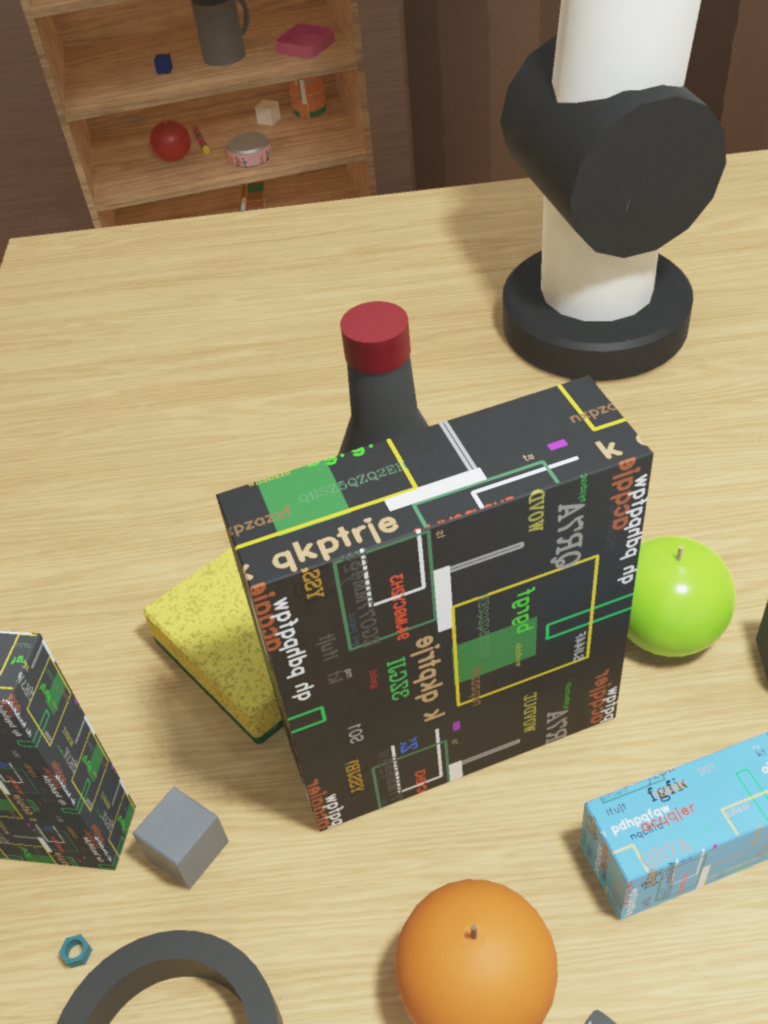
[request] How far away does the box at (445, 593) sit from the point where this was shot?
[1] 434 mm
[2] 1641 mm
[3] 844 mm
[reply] 1
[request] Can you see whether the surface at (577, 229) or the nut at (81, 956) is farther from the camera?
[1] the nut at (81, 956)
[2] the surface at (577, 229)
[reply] 2
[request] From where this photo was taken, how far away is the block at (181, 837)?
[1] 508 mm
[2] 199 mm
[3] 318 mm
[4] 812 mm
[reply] 1
